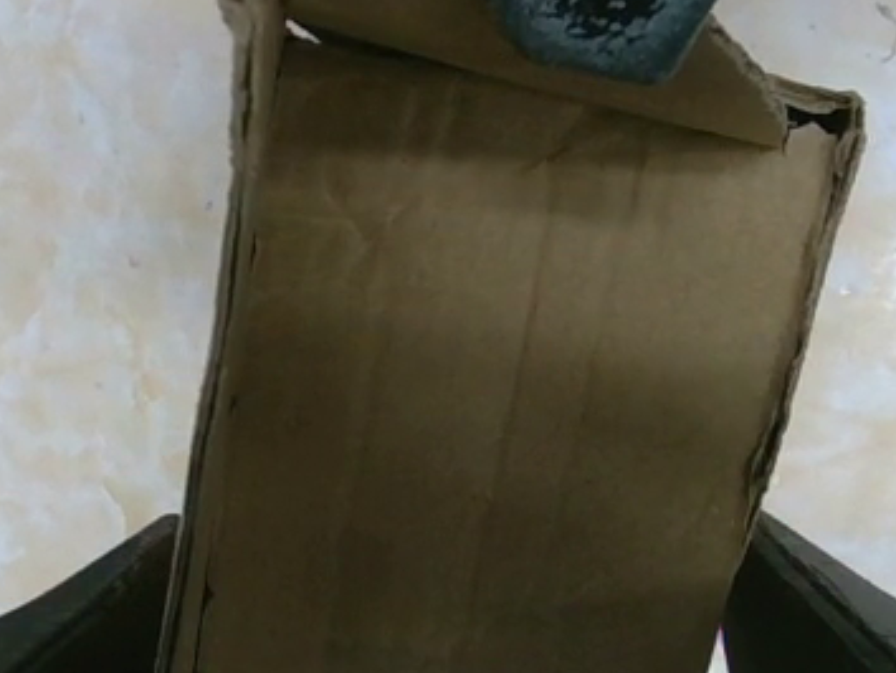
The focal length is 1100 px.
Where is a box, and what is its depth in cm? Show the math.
Position in the image: (530, 241)
Endpoints: (205, 390), (774, 449)
Size in the image = √((774 - 205)² + (449 - 390)²) = 572 px
True size ≈ 5.7 cm
Distance = focal length · true size / size in the image = 1100 · 5.7 / 572 = 11.0 cm
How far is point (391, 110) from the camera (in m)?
0.100
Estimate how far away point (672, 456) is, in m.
0.110
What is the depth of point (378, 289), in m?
0.105
